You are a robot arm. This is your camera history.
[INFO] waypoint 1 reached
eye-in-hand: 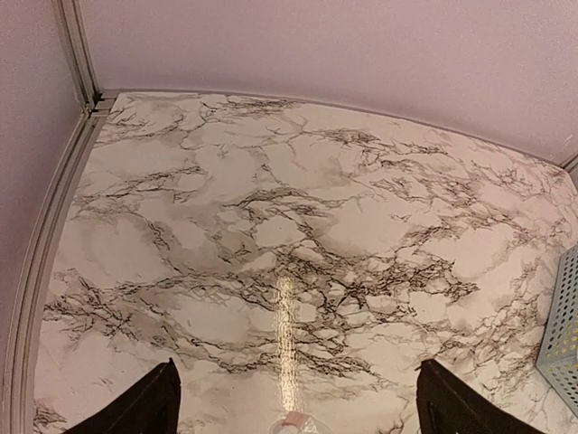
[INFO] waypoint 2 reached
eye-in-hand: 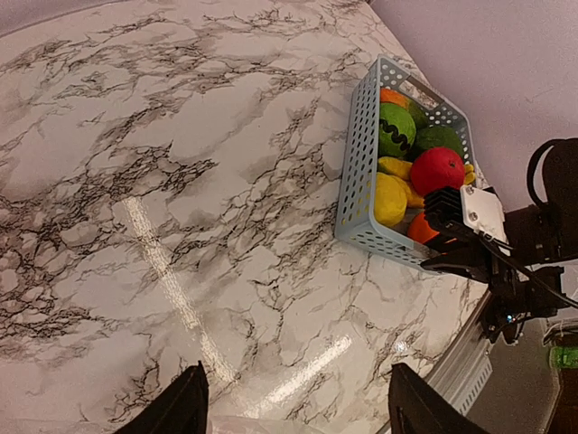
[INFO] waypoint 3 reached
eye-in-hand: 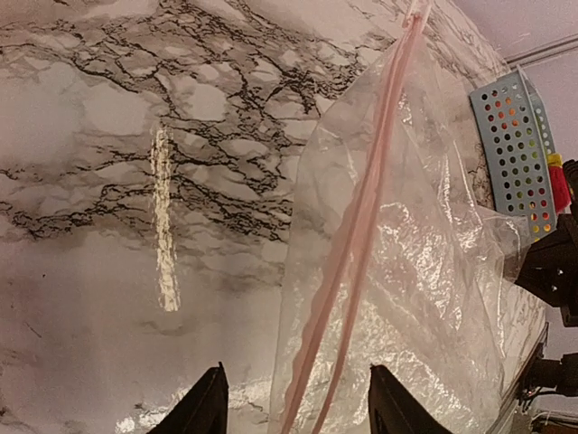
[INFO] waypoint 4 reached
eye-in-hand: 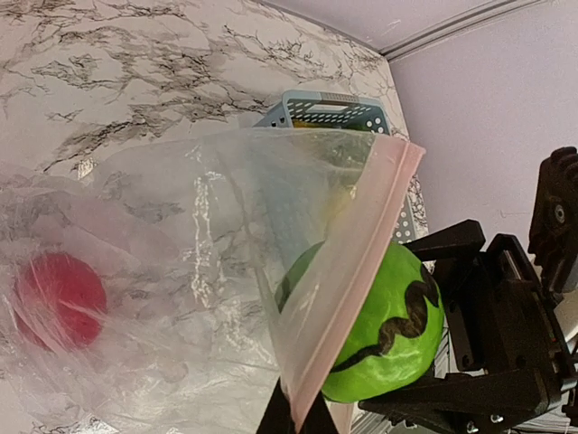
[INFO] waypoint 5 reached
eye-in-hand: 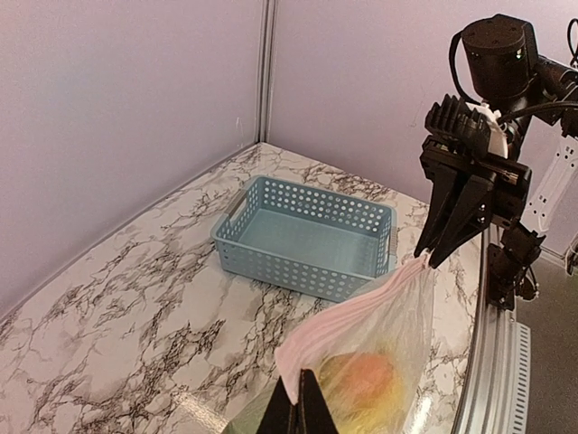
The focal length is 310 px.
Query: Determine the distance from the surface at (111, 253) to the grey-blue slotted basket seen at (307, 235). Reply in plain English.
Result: Looks like 0.398 metres.
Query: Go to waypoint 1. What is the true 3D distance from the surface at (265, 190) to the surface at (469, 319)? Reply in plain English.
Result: Just about 0.317 metres.
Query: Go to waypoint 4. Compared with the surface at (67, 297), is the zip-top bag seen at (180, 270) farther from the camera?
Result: yes
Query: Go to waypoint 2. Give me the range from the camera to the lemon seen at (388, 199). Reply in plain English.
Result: Depth: 0.335 metres.
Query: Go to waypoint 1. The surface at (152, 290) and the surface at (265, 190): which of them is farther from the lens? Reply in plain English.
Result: Farther: the surface at (265, 190)
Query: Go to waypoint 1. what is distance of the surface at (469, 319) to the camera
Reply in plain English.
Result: It's roughly 0.344 metres from the lens.
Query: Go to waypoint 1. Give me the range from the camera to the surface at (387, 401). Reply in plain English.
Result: It's 0.278 metres away.
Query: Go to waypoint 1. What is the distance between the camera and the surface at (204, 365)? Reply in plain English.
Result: Its depth is about 0.265 metres.
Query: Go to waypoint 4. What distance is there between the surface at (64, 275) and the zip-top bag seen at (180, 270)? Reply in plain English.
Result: Just about 0.105 metres.
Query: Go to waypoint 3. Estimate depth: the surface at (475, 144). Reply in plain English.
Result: Roughly 0.331 metres from the viewpoint.
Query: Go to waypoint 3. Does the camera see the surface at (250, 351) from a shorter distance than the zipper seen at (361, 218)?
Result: yes
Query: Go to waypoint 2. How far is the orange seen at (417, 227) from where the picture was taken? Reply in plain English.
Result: 0.380 metres, roughly.
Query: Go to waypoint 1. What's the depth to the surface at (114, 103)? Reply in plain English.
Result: Roughly 0.405 metres.
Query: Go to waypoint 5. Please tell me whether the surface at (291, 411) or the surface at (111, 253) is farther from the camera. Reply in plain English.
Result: The surface at (111, 253) sits farther back.
